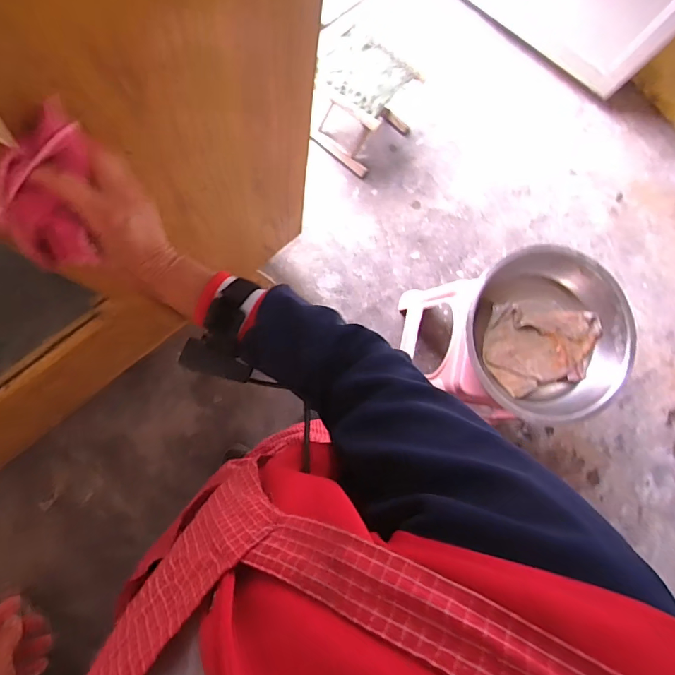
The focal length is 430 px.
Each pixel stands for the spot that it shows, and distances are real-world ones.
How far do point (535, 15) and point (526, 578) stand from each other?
5.926 feet

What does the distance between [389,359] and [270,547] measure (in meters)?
0.19

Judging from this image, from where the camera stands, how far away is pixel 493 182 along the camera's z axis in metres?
1.49

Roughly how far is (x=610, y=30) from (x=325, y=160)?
37.89 inches

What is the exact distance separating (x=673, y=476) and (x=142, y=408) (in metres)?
1.72

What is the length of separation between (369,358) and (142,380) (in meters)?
1.02

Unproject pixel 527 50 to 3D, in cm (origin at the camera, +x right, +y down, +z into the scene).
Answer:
(66.9, -100.9, 151.1)

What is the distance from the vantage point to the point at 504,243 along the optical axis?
144.2cm

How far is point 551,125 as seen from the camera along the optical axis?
1.57 meters

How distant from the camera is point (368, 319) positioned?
1.37 m

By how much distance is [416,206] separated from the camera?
4.665 feet

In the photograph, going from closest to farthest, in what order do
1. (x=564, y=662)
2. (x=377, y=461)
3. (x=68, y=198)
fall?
1. (x=564, y=662)
2. (x=377, y=461)
3. (x=68, y=198)

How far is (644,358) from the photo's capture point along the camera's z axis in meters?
1.56

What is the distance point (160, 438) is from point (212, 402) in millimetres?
178

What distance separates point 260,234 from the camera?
3.014 feet

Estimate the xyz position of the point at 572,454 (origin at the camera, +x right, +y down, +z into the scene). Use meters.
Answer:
(0.753, 0.374, 1.373)

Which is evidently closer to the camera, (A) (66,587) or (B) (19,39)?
(B) (19,39)

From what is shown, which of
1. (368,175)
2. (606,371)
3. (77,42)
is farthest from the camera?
(368,175)

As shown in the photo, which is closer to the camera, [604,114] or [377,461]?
[377,461]

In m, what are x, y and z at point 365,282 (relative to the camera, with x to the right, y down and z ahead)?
(0.088, -0.173, 1.360)

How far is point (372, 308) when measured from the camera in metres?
1.37

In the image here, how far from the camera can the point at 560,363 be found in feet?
3.02
